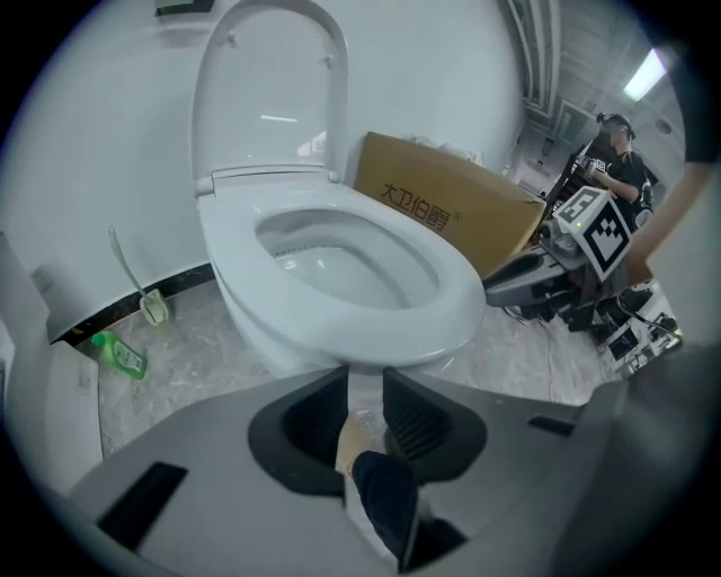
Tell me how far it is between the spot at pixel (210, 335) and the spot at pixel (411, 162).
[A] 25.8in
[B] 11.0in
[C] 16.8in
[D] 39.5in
[D] 39.5in
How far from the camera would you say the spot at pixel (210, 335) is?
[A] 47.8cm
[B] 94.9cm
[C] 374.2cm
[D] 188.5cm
[A] 47.8cm
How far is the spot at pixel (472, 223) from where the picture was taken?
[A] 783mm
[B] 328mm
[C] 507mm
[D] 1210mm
[C] 507mm
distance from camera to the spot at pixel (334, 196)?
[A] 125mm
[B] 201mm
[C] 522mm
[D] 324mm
[D] 324mm
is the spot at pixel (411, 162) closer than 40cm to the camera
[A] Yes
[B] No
[B] No
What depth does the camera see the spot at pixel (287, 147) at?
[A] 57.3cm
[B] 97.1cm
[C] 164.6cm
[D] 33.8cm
[D] 33.8cm
